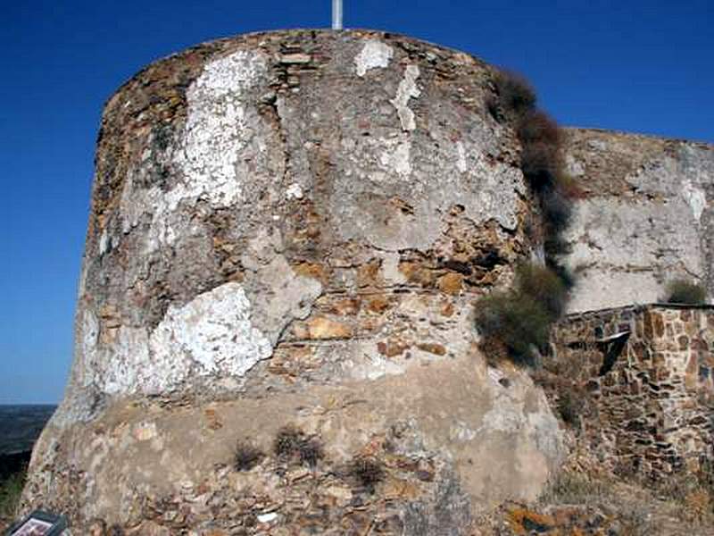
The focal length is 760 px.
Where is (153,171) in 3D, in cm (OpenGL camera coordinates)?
(-184, 88, -691)

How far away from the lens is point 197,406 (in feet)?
19.9

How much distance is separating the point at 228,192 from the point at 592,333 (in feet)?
11.7

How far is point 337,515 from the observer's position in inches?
213

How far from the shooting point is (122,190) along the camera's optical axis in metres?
7.23

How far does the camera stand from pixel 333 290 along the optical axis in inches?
246

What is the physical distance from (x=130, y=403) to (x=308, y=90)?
10.0 ft

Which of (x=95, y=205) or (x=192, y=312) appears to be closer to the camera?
(x=192, y=312)

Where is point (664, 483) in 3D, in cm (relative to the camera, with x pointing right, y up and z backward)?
(257, -180, -639)

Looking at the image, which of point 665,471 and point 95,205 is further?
point 95,205

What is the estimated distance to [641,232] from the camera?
31.7ft

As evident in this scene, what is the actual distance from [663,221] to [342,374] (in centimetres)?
572

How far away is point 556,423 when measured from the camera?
6.91 meters

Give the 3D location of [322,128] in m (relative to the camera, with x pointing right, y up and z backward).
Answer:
(-0.29, 1.20, -6.55)

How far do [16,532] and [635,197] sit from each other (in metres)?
7.85

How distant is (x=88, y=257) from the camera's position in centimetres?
769

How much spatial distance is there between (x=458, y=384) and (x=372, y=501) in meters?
1.26

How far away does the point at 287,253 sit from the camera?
6293 mm

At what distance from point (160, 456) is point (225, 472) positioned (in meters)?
0.60

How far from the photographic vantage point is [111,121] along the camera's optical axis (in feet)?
25.3

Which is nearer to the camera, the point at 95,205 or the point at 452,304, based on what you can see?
the point at 452,304
